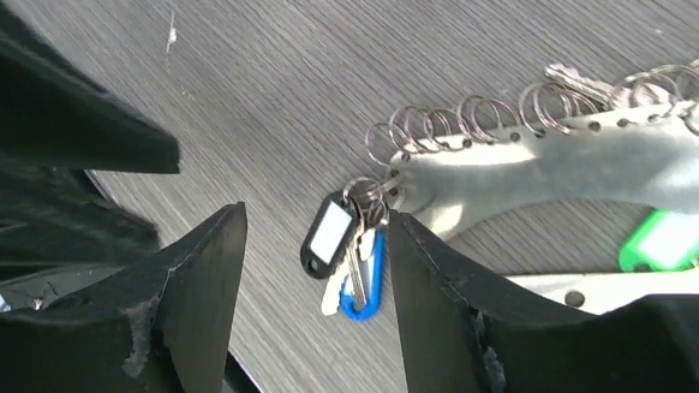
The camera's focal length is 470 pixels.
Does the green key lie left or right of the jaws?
right
